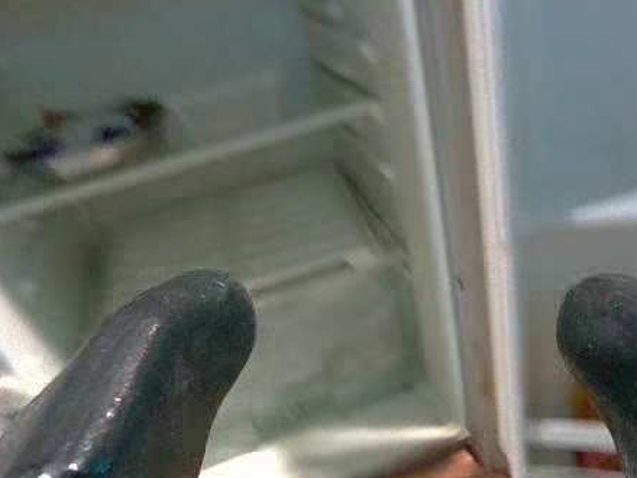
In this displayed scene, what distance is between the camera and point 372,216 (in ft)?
2.29

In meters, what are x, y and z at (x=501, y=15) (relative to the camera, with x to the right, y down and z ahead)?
(0.105, -0.128, 0.334)

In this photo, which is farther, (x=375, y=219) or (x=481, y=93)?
(x=375, y=219)

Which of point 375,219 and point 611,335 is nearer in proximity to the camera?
point 611,335

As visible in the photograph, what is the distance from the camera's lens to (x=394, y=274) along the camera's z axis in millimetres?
658

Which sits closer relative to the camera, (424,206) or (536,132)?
(536,132)

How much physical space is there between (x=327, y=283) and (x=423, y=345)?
17.1 centimetres

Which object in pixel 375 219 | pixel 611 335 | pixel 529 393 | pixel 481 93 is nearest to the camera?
pixel 611 335

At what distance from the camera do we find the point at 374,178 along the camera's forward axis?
69.4cm

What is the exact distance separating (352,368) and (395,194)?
0.754 ft

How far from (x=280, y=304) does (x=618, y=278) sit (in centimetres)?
55.8

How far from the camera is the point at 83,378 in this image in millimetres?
67

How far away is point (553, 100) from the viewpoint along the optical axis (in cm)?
37.2

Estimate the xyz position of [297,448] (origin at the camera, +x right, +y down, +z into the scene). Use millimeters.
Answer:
(-26, 263, 730)

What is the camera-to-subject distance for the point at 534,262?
0.42m

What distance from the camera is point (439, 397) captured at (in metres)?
0.74

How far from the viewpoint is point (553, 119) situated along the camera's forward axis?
37.9 centimetres

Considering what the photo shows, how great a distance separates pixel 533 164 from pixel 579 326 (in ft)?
1.05

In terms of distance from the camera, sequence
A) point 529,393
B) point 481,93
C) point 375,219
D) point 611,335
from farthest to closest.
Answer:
1. point 375,219
2. point 529,393
3. point 481,93
4. point 611,335

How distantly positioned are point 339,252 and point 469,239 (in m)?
0.18

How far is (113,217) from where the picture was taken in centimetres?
80.5

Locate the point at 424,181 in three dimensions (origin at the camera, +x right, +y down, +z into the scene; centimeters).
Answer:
(9.7, -5.2, 53.5)

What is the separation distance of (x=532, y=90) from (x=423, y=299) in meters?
0.34
